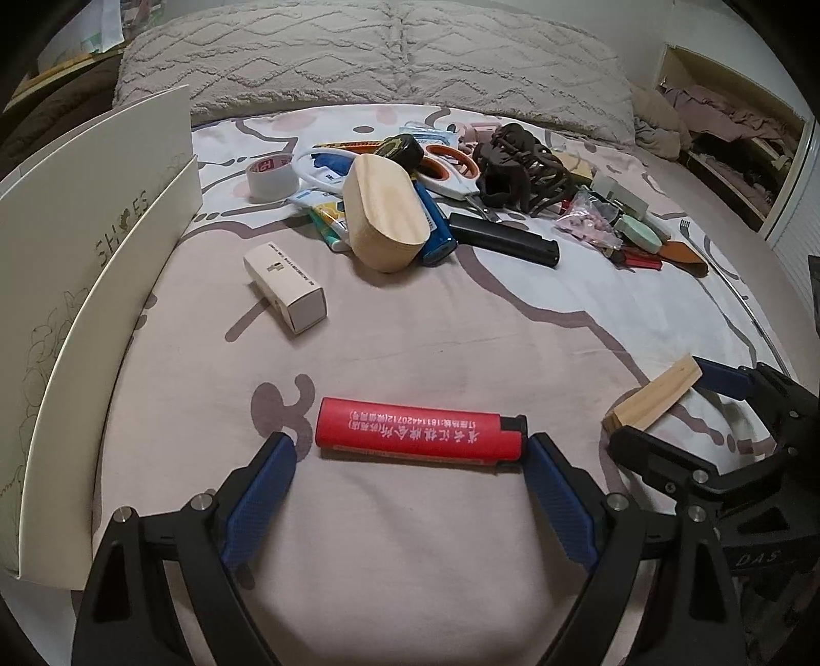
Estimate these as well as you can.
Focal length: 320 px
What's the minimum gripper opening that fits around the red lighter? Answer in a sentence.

The physical width of the red lighter comes out to 19mm.

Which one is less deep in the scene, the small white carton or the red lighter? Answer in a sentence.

In the comparison between the small white carton and the red lighter, the closer to the camera is the red lighter.

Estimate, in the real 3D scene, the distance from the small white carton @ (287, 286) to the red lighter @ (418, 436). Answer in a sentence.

The direct distance between the small white carton and the red lighter works out to 85mm.

